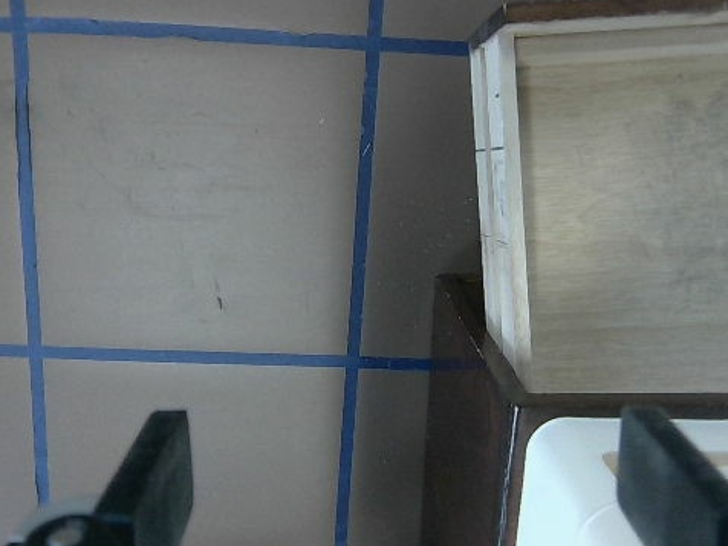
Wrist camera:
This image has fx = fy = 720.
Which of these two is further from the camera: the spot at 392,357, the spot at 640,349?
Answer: spot at 392,357
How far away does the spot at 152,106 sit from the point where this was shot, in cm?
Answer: 48.9
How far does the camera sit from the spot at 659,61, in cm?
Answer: 40.2
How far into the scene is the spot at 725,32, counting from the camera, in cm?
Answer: 36.6
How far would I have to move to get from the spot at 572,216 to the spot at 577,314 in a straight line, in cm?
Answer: 5.7
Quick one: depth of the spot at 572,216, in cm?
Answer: 40.9
